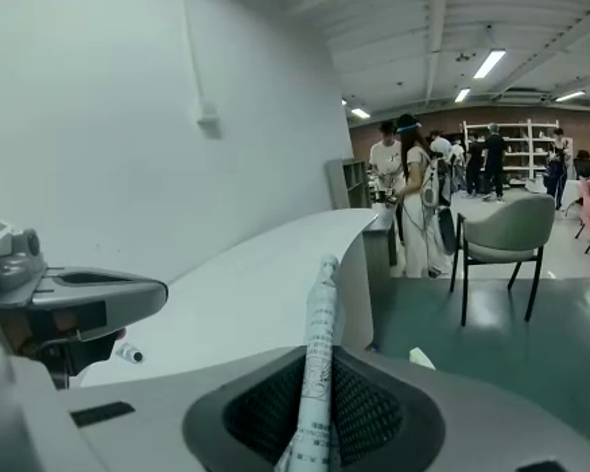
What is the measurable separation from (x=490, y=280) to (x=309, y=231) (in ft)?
5.01

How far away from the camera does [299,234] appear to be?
820mm

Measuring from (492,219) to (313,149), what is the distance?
1270 mm

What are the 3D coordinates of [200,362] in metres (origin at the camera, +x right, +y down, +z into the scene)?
(-0.163, 0.207, 0.295)

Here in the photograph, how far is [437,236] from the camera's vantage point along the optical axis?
153.5cm

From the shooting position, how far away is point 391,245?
207.2 centimetres

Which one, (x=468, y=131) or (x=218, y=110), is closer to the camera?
(x=218, y=110)

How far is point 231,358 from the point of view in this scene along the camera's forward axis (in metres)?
0.29

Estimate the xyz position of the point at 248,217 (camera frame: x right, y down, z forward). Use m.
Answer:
(-0.225, -0.091, 0.982)

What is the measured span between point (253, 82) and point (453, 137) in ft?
17.16

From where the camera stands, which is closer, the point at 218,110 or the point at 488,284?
the point at 218,110

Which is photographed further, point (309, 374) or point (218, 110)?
point (218, 110)

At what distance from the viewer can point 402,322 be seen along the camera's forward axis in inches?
43.61

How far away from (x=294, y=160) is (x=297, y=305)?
1114mm

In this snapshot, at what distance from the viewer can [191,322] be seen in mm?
410

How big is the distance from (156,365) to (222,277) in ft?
1.04

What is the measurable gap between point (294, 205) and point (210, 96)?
754 millimetres

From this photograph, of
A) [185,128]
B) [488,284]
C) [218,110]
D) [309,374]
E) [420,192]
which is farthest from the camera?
[420,192]

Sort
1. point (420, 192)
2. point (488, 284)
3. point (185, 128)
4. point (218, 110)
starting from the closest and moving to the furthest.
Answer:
1. point (185, 128)
2. point (218, 110)
3. point (488, 284)
4. point (420, 192)

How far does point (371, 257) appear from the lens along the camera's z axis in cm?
165.3

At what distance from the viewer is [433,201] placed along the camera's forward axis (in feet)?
4.79

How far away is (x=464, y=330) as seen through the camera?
0.87 metres

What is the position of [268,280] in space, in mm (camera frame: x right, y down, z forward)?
(-68, 112, 512)
